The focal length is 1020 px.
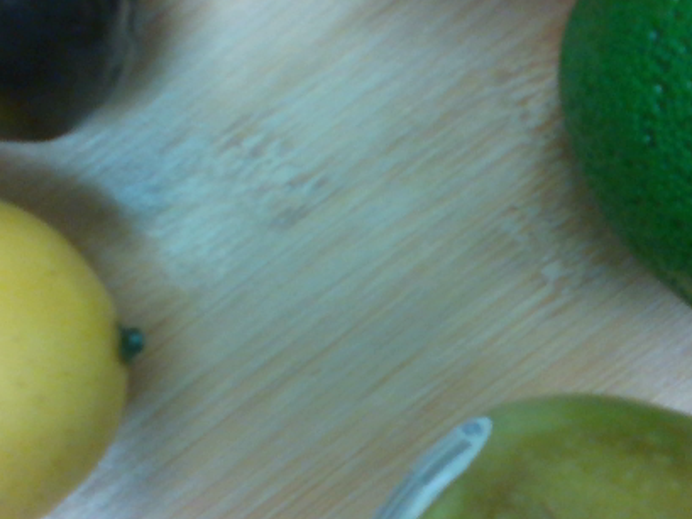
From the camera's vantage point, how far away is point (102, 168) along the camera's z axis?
0.175 meters

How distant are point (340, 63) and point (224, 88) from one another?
0.021 metres

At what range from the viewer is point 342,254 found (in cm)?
17.9

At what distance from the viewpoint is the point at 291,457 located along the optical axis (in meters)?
0.182

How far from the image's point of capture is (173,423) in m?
0.180

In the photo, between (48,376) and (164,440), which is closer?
(48,376)

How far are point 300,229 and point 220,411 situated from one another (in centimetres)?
3.5

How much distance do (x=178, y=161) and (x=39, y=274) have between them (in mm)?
45

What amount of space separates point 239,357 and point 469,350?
0.041 metres

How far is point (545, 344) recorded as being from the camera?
7.23 inches

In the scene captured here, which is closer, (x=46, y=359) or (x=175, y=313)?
(x=46, y=359)

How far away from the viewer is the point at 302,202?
7.00 inches

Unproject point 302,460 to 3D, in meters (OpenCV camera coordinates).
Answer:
(-0.008, 0.035, 0.182)

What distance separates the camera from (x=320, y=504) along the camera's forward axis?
7.19 inches

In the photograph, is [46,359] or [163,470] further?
[163,470]

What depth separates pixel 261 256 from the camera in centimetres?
17.8

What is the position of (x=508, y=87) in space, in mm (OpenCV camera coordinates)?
(28, -30, 179)

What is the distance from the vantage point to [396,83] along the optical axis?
177 mm

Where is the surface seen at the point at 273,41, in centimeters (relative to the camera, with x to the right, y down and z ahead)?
(-1.3, -3.8, 17.5)

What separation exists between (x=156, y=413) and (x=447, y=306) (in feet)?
0.178
